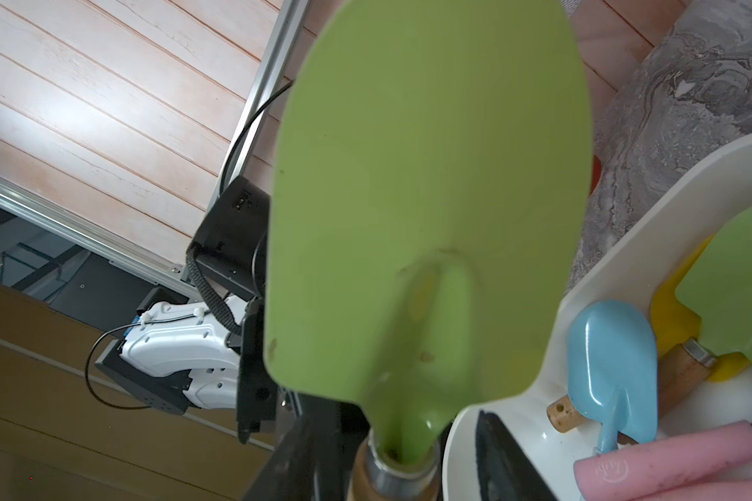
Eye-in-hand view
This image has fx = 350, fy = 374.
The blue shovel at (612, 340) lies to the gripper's right.
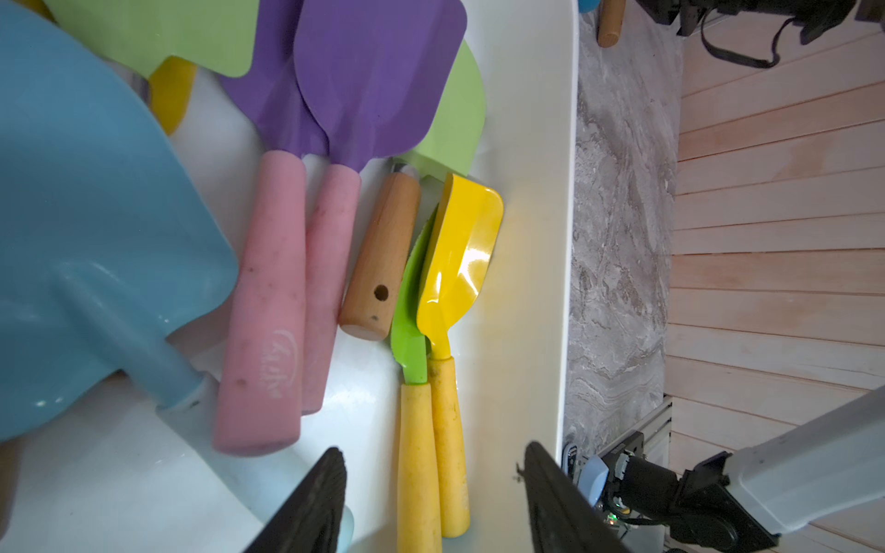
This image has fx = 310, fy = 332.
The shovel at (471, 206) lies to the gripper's right.
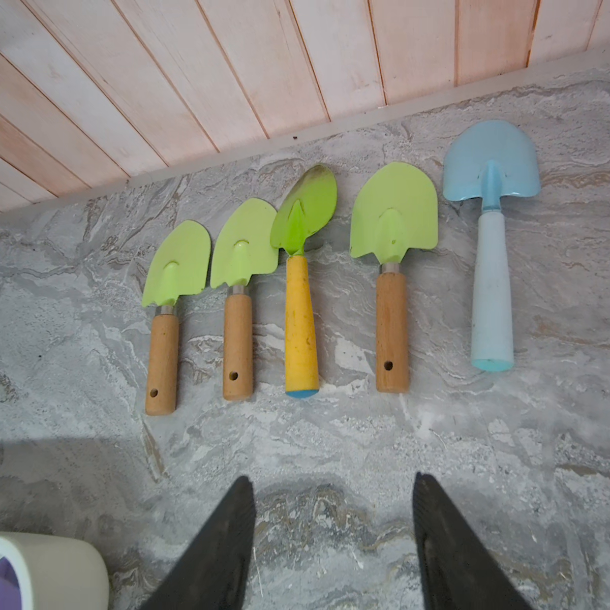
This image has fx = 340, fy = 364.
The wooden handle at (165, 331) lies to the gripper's left.
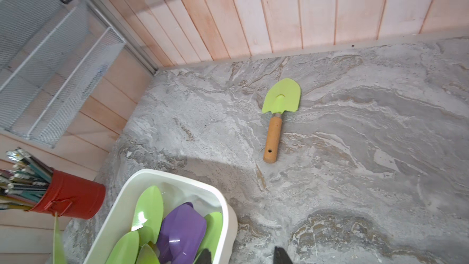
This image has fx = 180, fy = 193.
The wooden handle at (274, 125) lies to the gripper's right.
